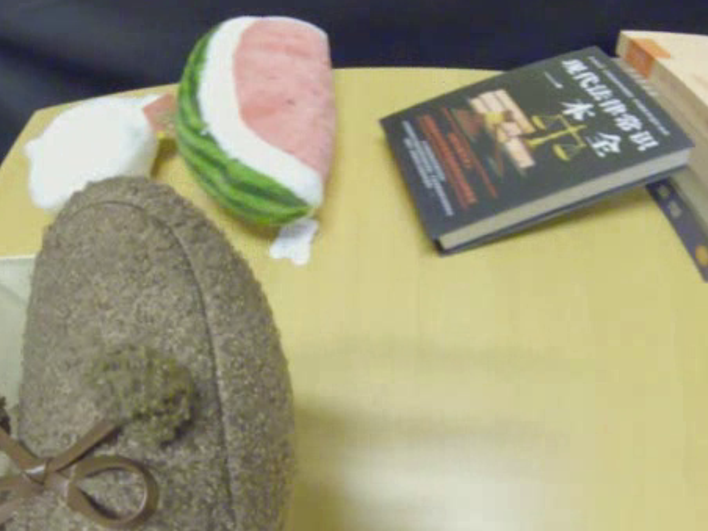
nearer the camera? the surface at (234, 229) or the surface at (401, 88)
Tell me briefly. The closer one is the surface at (234, 229).
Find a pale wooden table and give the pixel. (600, 431)
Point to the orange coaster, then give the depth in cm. I can't answer that: there isn't an orange coaster in the photo.
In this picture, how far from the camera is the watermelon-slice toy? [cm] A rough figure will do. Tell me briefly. The depth is 42 cm.
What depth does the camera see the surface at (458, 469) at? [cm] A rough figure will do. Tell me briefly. 35 cm from the camera.
